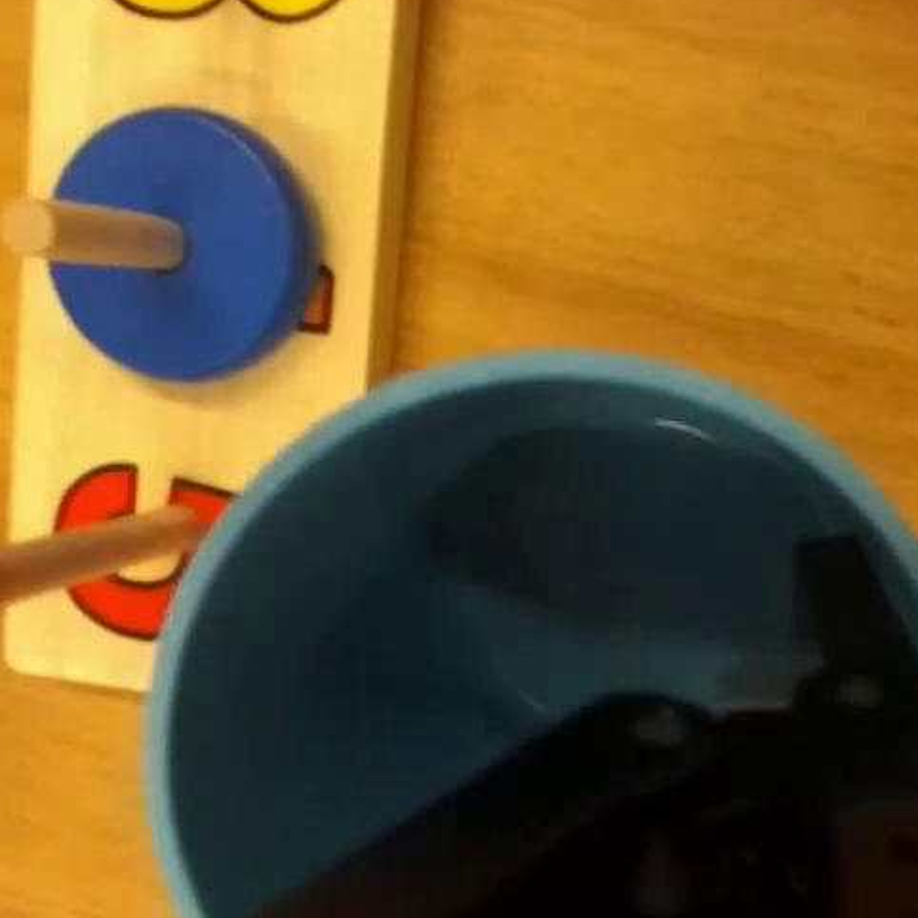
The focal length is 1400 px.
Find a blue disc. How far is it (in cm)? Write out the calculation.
Pixel: (187, 320)
Endpoints: (175, 379), (194, 110)
Span in the image = sqrt((194 - 175)^2 + (379 - 110)^2) = 270 px
Physical span: about 3.8 cm
Distance from the camera = focal length * physical span / span in the image = 1400 * 3.8 / 270 = 19.7 cm
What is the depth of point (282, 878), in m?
0.149
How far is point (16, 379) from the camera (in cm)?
22.5
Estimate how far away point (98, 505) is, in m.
0.214
